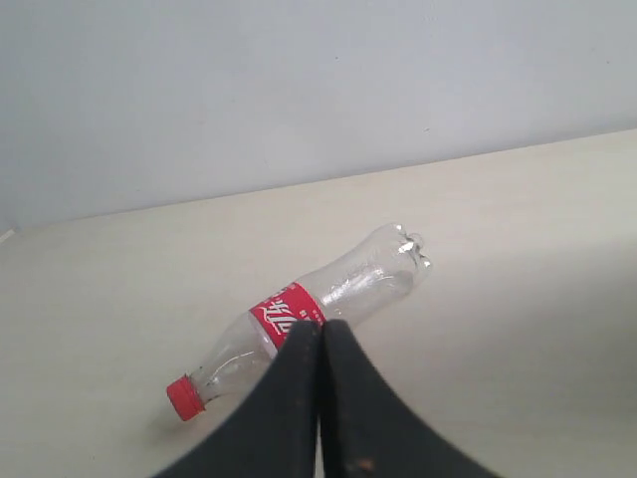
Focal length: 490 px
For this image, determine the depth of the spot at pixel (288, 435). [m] That's 0.070 m.
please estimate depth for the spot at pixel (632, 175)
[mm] Depth: 493 mm.
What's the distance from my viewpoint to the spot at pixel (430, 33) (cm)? Approximately 57.3 cm.
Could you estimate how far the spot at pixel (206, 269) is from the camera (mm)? About 609 mm.
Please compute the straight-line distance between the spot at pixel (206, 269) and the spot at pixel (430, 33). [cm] 38.8 cm
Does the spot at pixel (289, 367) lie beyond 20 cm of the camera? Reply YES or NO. NO.
